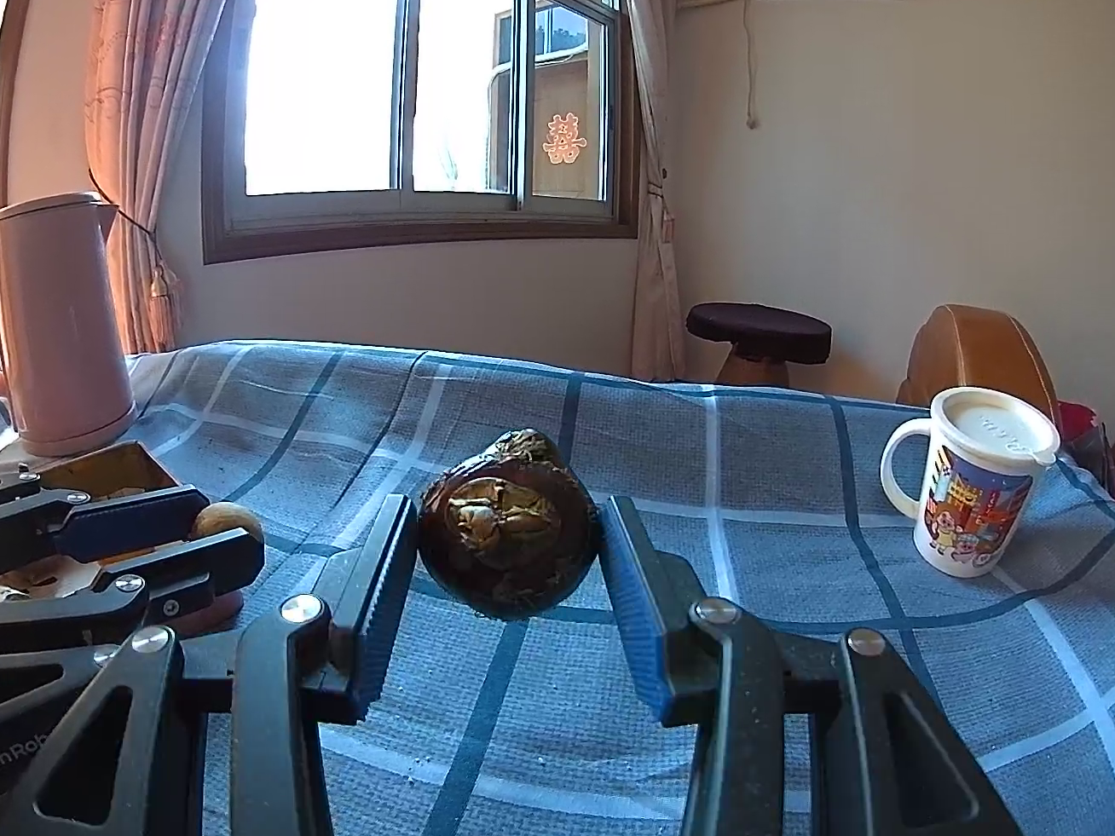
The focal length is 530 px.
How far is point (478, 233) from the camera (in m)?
1.643
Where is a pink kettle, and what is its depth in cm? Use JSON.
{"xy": [64, 372], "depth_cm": 34.4}
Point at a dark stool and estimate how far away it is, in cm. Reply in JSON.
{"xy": [765, 337], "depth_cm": 174.5}
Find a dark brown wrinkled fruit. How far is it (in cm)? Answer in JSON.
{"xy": [509, 530], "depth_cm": 10.8}
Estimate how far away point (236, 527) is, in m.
0.144
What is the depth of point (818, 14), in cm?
162.6
